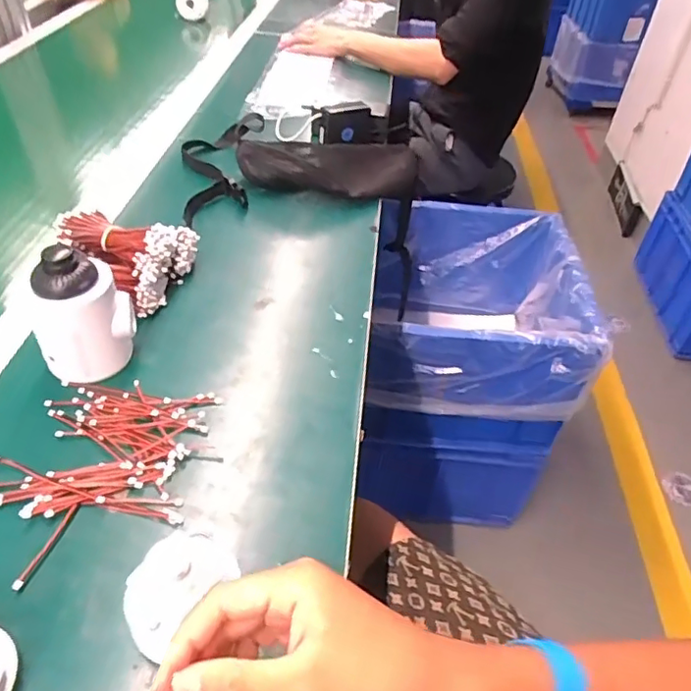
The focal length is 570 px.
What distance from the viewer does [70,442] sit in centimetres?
48.1

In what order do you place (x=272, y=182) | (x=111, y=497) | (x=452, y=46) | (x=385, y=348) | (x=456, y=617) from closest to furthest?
(x=111, y=497), (x=456, y=617), (x=272, y=182), (x=385, y=348), (x=452, y=46)

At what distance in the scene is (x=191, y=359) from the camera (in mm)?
581

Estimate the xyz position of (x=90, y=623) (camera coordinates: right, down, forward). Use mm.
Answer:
(-173, 189, 384)

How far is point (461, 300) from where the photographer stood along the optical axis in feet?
4.298

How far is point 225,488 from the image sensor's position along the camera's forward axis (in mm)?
462

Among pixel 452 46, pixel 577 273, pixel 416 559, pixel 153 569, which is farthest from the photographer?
pixel 452 46

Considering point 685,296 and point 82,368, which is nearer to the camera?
point 82,368

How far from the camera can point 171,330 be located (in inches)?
23.91

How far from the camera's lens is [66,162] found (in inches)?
58.92

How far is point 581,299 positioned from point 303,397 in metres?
0.649

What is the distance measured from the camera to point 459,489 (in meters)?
1.183

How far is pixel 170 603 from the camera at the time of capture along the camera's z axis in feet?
1.120

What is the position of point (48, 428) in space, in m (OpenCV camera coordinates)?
(-0.257, 0.072, 0.491)

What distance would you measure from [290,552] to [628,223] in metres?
2.209

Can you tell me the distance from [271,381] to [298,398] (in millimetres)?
38

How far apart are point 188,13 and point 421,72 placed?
69.5cm

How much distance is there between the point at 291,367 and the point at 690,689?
15.66 inches

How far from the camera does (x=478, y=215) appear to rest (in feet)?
3.919

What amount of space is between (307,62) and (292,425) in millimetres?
1089

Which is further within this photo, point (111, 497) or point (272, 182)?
point (272, 182)

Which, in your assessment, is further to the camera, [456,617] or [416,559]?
[416,559]

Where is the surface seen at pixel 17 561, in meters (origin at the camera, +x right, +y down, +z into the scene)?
(-0.233, 0.154, 0.402)
